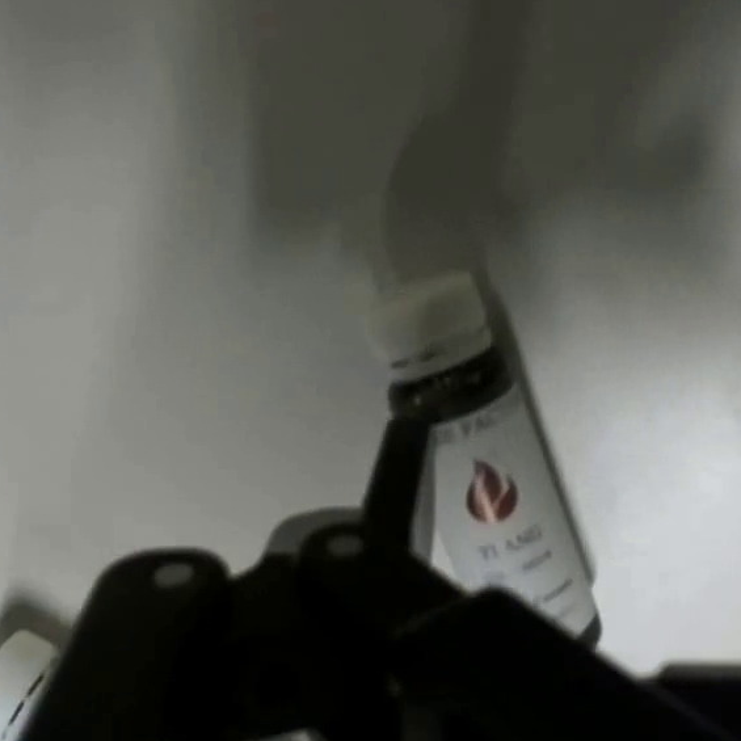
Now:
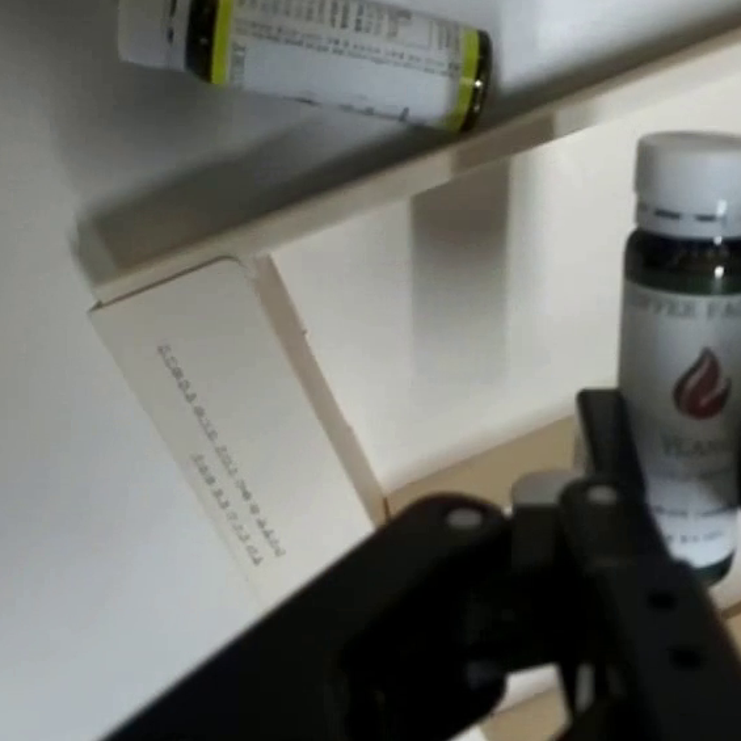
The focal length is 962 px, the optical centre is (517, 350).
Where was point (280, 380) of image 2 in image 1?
out of view
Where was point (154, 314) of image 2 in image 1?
out of view
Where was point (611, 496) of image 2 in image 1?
on the gripper
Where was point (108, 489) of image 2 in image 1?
out of view
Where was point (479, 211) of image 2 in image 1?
out of view
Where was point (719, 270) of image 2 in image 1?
moved
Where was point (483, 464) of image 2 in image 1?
out of view
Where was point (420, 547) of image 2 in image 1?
on the gripper
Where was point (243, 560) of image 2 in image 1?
out of view
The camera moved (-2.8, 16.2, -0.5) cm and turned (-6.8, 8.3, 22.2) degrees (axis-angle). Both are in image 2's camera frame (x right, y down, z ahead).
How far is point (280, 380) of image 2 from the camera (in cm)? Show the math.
Match in image 1: out of view, so can't triangulate
Depth by eye ~ 22.4 cm
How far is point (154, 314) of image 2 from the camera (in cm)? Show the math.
Match in image 1: out of view, so can't triangulate
Depth by eye ~ 21.1 cm
